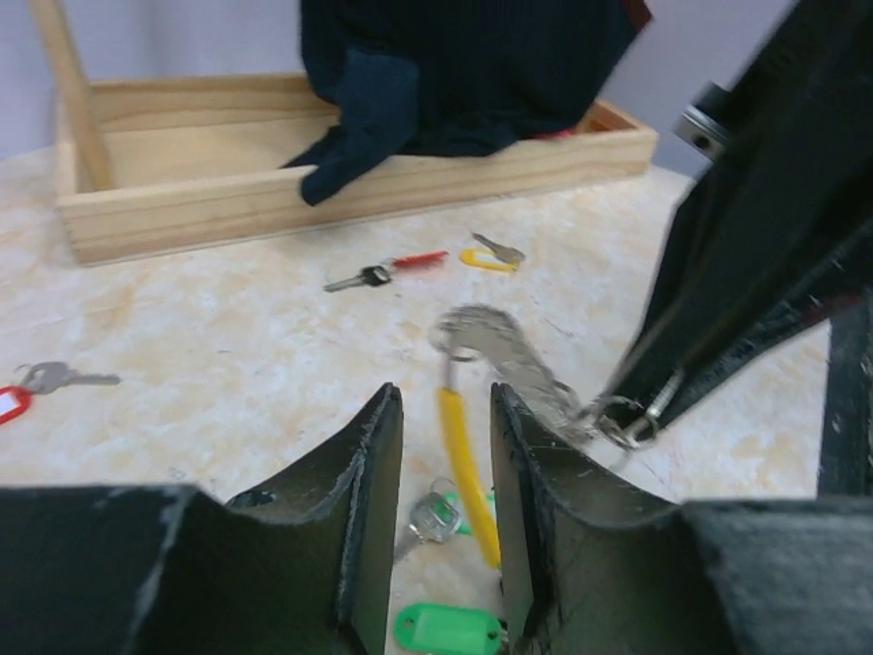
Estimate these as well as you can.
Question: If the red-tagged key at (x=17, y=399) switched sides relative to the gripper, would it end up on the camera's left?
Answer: No.

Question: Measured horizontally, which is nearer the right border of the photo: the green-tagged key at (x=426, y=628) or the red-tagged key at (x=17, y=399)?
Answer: The green-tagged key.

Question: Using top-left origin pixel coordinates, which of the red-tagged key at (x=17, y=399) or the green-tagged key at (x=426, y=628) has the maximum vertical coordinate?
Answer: The green-tagged key.

